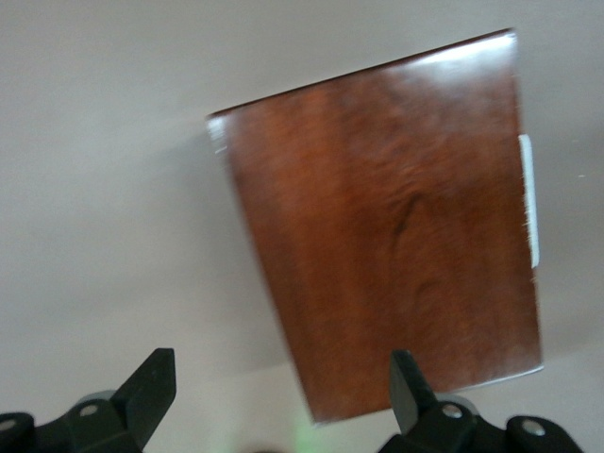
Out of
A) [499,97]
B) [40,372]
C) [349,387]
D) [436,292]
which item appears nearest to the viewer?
[499,97]

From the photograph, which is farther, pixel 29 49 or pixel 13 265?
pixel 13 265

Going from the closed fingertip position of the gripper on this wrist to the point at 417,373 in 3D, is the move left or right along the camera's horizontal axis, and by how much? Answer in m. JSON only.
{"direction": "right", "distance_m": 0.051}

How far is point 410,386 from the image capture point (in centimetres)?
12.1

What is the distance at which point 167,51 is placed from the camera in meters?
0.479

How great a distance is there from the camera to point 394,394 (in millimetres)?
138

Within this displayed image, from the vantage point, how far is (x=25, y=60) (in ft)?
1.564

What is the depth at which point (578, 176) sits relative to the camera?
0.546m

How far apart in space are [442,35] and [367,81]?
265 mm

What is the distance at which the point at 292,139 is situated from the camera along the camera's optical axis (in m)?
0.312

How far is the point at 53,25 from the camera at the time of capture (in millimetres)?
466

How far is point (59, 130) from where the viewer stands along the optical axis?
19.81 inches

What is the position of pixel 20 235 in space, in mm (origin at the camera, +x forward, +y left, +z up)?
(544, 427, -7)

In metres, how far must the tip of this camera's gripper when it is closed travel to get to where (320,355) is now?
0.224

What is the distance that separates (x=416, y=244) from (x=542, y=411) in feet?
1.850

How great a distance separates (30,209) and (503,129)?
61.8 cm

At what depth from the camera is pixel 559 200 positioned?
0.556 m

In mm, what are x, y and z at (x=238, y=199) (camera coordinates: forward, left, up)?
(327, 59, 28)

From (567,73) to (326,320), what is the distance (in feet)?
1.587

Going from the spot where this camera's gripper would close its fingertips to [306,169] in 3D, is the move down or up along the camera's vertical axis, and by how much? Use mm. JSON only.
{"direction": "up", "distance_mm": 116}

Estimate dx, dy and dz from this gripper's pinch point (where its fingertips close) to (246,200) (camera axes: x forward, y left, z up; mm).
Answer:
(163, 42, 89)

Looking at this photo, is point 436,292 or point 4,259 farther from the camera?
point 4,259

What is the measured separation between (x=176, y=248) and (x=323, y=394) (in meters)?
0.311

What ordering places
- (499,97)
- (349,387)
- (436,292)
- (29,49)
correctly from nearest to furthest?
(499,97)
(436,292)
(349,387)
(29,49)

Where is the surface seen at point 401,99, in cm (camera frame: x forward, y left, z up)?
(30.5, -8.1, 11.0)

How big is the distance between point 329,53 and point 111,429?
0.493 metres

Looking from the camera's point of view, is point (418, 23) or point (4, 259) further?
point (4, 259)
